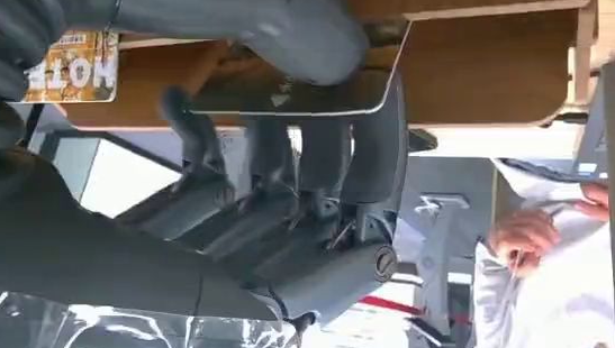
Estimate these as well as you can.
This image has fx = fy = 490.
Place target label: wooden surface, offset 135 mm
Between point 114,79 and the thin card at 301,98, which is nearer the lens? the thin card at 301,98
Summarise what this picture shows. A dark grey robotic hand holds a thin, dark flat item near a brown wooden surface, with a person in white clothing in the background of what looks like an upside-down view.
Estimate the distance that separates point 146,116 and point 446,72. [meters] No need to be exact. 0.11 meters
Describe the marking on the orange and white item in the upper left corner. It has large white letters that appear upside down, along with smaller print.
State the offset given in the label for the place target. The offset given for the place target is 135 mm.
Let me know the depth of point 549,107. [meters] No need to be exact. 0.14 meters
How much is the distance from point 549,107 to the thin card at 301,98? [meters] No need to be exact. 0.07 meters
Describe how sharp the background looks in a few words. Somewhat soft and blurry.
